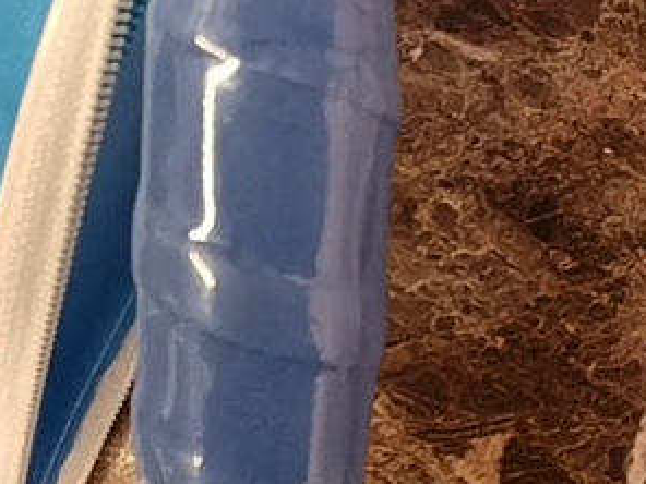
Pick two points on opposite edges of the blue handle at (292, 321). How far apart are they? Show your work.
Physical size: about 2.5 cm
Endpoints: (138, 312), (384, 327)
Apparent size = sqrt((384 - 138)^2 + (327 - 312)^2) = 246 px
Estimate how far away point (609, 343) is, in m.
0.15
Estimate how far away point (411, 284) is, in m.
0.16
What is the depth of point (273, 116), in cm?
6.7
